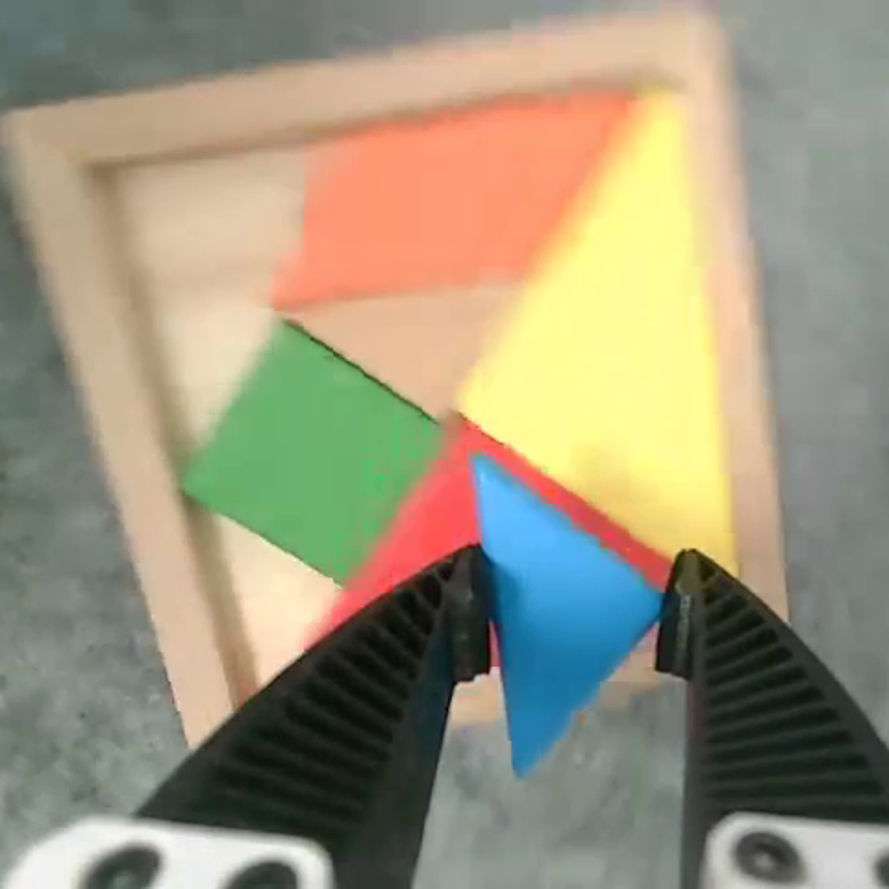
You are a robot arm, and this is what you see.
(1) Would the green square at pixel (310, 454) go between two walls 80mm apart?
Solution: yes
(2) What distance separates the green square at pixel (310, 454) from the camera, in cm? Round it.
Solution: 15cm
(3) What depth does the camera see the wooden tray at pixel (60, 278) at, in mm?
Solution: 142mm
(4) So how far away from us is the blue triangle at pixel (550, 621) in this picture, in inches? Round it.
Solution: 6in
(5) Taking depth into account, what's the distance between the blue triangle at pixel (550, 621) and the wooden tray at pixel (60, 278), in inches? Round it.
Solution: 4in
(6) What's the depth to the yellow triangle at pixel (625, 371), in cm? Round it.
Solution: 16cm
